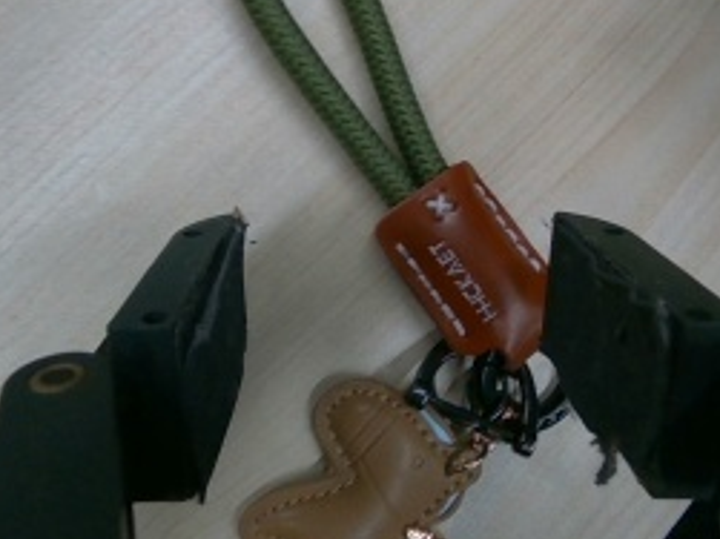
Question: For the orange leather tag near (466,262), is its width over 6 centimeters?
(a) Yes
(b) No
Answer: (b) No

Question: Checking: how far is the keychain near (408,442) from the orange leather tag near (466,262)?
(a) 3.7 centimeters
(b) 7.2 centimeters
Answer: (a) 3.7 centimeters

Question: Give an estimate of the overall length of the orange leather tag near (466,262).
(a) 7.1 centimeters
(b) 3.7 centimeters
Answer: (b) 3.7 centimeters

